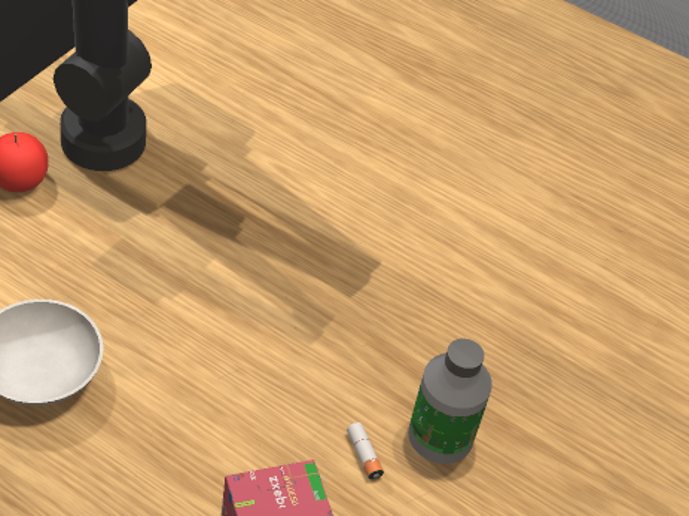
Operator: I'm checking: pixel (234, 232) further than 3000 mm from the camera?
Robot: no
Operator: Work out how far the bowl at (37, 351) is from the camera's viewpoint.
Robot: roughly 1221 mm
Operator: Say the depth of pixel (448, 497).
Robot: roughly 1182 mm
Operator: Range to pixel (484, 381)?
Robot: roughly 1148 mm
